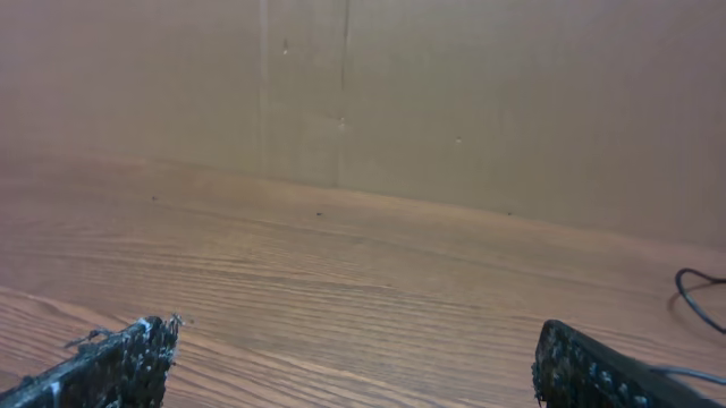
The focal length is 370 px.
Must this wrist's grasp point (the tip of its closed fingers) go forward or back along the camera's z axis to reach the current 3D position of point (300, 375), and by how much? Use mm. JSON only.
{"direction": "forward", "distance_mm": 205}

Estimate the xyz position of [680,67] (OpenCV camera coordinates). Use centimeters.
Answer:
(42.3, -17.8, 48.2)

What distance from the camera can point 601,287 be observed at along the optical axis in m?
0.439

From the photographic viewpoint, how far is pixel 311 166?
0.658 metres

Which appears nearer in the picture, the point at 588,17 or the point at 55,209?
the point at 588,17

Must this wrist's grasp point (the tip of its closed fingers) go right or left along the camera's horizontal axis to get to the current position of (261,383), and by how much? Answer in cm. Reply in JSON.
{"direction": "left", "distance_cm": 7.8}

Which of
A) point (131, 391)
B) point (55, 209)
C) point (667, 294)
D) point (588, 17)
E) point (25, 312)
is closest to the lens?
point (131, 391)

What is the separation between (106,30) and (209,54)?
206mm

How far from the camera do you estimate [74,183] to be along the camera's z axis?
0.602m

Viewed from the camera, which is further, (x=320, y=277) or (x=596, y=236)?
(x=596, y=236)

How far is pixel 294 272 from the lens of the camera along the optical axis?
1.395ft

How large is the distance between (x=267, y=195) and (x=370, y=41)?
0.293m

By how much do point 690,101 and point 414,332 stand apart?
1.622 feet

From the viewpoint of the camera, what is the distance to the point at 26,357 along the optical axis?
0.297 m

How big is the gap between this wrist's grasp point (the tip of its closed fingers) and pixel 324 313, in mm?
286

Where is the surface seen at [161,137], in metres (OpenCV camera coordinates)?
(-0.383, -0.124, 0.707)

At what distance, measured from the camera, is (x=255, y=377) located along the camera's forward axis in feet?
0.967

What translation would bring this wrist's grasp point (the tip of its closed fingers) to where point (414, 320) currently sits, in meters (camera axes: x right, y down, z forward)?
(0.055, 0.084, 0.273)

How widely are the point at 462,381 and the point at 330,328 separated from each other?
0.125m

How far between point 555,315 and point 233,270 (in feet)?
1.165

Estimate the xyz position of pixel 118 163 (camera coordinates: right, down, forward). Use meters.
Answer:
(-0.458, -0.072, 0.694)

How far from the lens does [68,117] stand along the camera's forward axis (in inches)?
29.19

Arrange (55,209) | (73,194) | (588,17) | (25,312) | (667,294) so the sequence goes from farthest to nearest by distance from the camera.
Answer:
(73,194)
(55,209)
(588,17)
(667,294)
(25,312)

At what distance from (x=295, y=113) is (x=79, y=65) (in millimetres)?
439

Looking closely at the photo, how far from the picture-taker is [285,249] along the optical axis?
0.466 m

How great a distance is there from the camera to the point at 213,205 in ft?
1.851

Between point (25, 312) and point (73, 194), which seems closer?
point (25, 312)
